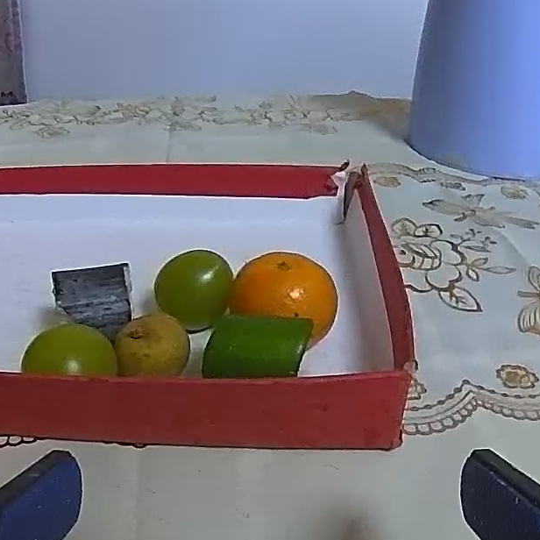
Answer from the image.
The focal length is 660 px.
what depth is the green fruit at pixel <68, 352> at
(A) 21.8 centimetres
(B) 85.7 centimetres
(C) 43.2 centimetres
(A) 21.8 centimetres
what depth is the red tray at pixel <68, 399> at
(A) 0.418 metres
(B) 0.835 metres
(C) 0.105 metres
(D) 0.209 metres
(D) 0.209 metres
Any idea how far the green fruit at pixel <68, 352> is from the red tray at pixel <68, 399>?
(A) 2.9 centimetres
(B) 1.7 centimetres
(B) 1.7 centimetres
